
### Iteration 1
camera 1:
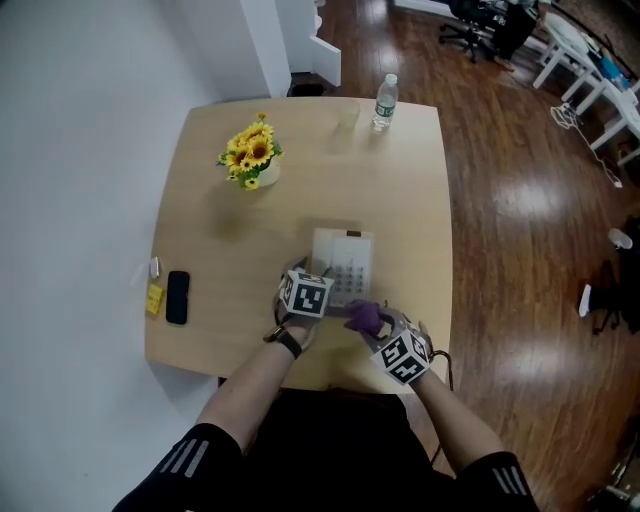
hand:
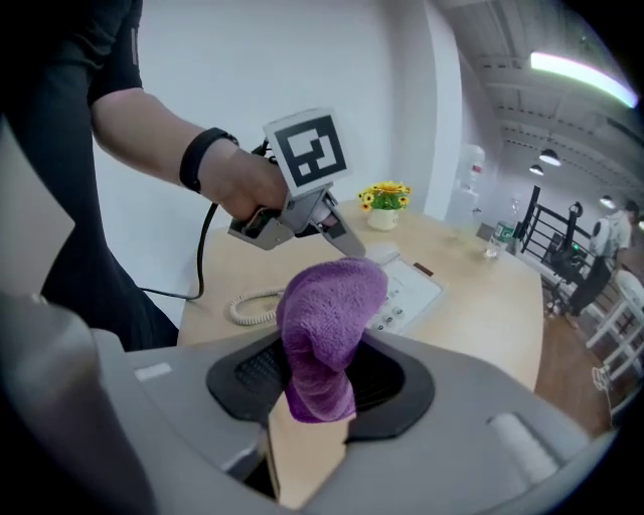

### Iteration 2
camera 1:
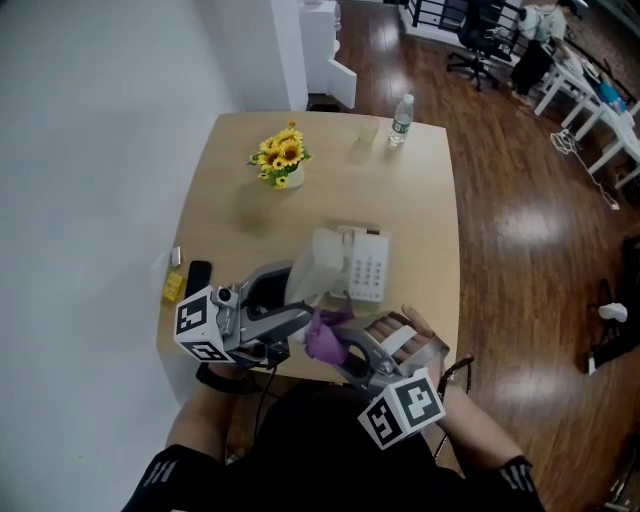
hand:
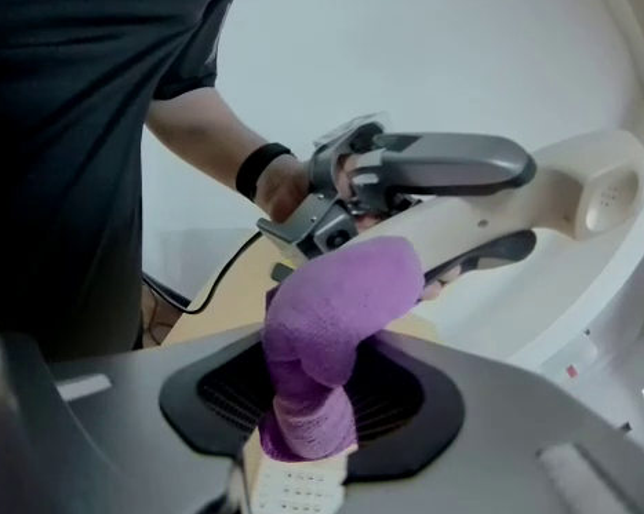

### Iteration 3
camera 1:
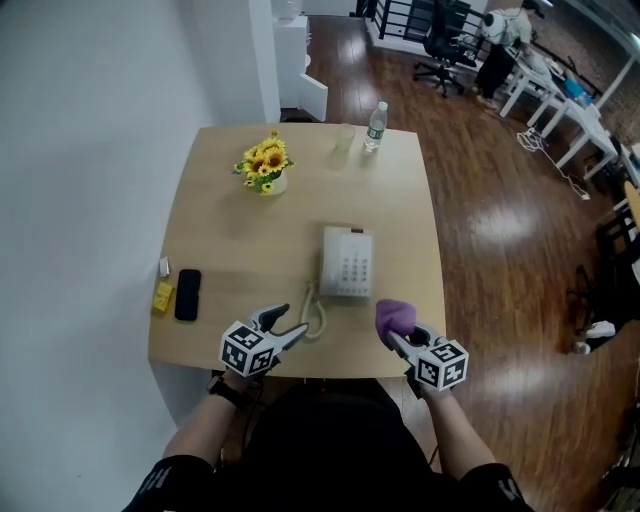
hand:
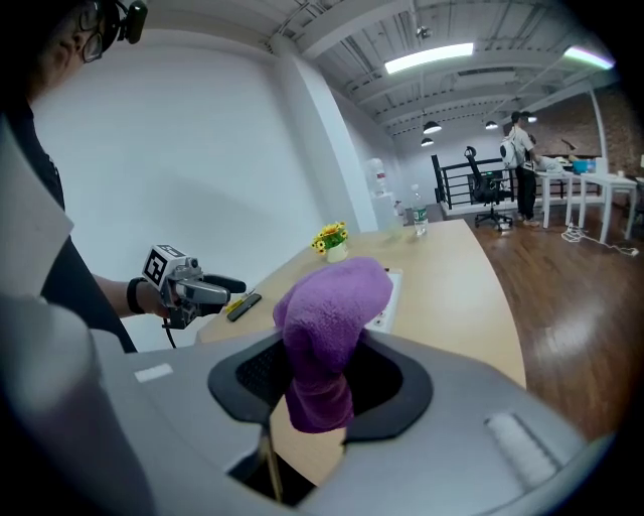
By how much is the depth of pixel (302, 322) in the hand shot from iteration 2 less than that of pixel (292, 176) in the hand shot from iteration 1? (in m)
0.043 m
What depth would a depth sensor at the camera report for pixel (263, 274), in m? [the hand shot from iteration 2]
0.640 m
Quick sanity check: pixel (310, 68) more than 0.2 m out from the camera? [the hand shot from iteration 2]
yes
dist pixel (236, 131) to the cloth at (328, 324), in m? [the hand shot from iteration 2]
0.232 m
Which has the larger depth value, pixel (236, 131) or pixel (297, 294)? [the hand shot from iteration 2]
pixel (236, 131)
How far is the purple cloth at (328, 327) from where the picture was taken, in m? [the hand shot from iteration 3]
0.079 m
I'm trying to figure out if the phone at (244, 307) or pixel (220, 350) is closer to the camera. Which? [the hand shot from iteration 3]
pixel (220, 350)
